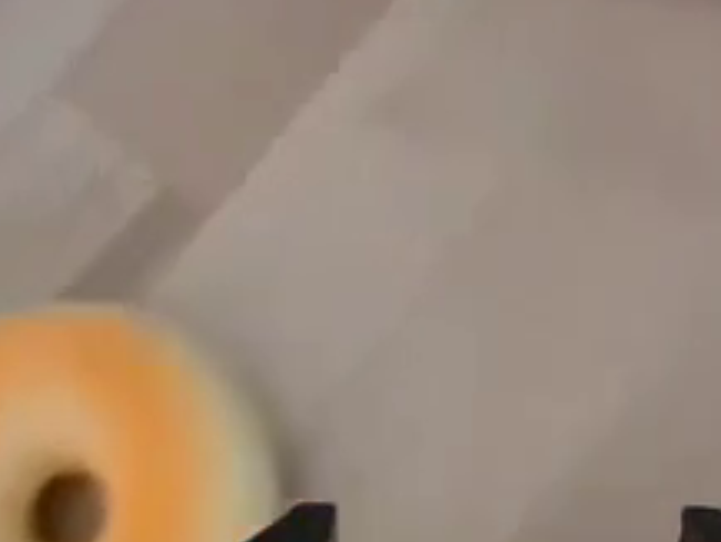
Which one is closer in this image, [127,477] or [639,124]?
[127,477]

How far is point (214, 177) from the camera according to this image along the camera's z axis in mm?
236

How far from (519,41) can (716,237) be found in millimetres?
60

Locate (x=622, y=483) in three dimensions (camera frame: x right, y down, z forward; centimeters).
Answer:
(5.3, 4.3, 21.3)

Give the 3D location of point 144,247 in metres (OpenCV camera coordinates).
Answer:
(-0.046, -0.005, 0.234)

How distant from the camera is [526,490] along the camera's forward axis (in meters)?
0.214

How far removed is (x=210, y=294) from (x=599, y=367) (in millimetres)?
83

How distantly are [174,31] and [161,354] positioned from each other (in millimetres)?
77

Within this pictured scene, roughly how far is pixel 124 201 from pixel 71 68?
0.110 ft

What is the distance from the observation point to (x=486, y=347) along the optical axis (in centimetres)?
22.2

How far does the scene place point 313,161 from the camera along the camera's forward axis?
9.26 inches

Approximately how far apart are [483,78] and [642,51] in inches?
1.38

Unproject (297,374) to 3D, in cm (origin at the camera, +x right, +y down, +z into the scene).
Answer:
(-1.3, 2.2, 22.5)

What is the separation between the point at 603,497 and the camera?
21.3 centimetres

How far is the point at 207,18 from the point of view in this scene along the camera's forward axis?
0.804 feet

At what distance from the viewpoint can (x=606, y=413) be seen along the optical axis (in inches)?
8.52

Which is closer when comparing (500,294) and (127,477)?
(127,477)

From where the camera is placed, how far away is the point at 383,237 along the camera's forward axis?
230mm

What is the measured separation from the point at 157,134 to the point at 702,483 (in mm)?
137

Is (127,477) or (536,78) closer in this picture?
(127,477)

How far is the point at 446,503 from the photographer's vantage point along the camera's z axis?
215 millimetres
